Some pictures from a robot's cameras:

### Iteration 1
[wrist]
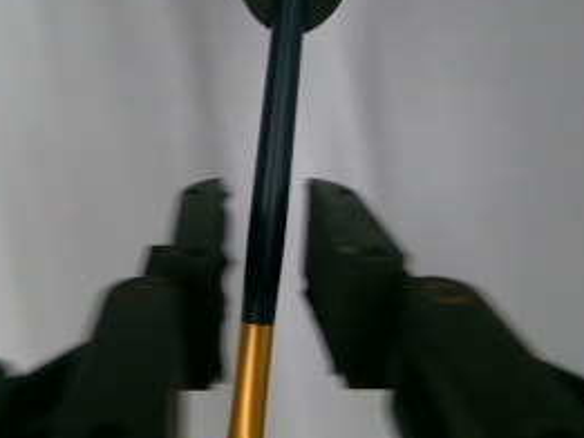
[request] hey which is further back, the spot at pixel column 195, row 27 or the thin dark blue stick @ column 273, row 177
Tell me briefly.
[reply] The farther one is the spot at pixel column 195, row 27.
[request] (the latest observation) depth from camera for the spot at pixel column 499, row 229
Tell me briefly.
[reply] It's about 7.0 in away.

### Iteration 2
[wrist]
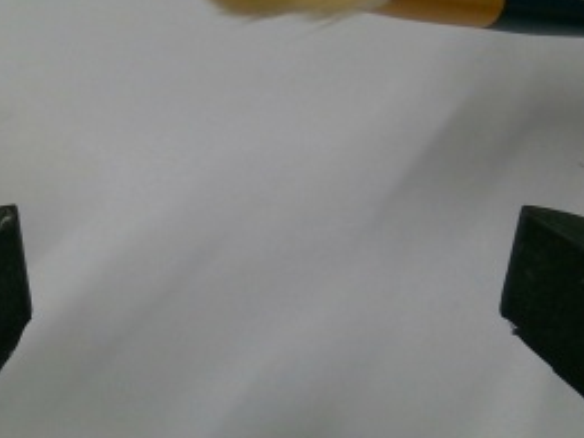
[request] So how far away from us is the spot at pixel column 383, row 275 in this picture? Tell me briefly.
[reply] The camera is 7.5 in from the spot at pixel column 383, row 275.
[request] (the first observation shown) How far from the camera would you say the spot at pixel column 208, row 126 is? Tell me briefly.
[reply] Approximately 6.6 in.
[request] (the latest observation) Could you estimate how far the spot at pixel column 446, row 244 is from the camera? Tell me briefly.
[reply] 8.0 in or so.
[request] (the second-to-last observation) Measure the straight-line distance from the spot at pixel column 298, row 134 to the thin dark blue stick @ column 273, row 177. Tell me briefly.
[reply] It comes to 3.3 in.
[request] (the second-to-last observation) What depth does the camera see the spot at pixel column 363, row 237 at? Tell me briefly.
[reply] About 3.2 in from the camera.
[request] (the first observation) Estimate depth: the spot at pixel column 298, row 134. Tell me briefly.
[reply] It's roughly 6.7 in from the lens.
